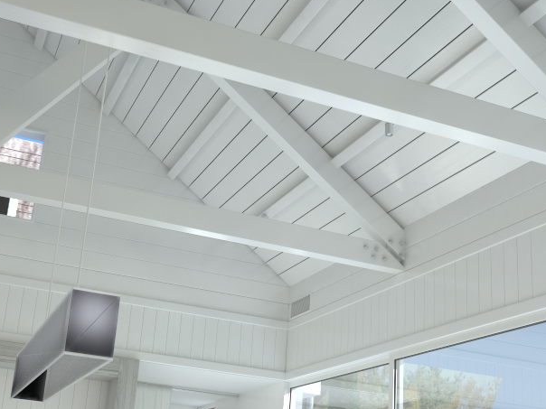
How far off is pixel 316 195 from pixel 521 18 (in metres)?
2.94

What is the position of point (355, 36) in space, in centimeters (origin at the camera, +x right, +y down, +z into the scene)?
(58, -118, 579)

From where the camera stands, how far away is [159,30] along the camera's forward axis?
3.79m

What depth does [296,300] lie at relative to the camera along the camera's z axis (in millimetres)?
8613

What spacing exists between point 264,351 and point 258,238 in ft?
8.45

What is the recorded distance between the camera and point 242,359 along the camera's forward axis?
8.37 m

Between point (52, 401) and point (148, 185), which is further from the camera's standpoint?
point (148, 185)

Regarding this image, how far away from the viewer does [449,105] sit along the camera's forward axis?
14.4 ft

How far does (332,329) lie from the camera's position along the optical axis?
775 centimetres

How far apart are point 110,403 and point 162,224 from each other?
262cm

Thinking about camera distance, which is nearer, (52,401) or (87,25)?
(87,25)

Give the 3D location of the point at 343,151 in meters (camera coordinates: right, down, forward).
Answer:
(0.58, -0.43, 6.60)

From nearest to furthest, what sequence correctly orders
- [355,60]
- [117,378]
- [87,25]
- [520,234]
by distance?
[87,25] < [520,234] < [355,60] < [117,378]

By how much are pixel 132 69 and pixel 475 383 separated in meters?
4.29

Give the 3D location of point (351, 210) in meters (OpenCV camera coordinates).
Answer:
(0.66, 0.06, 6.79)

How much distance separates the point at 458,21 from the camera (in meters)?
5.19

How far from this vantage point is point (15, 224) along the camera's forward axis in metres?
7.83

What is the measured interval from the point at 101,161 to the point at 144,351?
207 centimetres

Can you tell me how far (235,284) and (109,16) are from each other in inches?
206

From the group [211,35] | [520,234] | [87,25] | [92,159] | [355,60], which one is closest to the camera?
[87,25]

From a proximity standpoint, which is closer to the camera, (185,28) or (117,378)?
(185,28)

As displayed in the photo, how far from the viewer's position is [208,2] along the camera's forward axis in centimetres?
650

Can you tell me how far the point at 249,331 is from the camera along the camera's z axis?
8511 mm
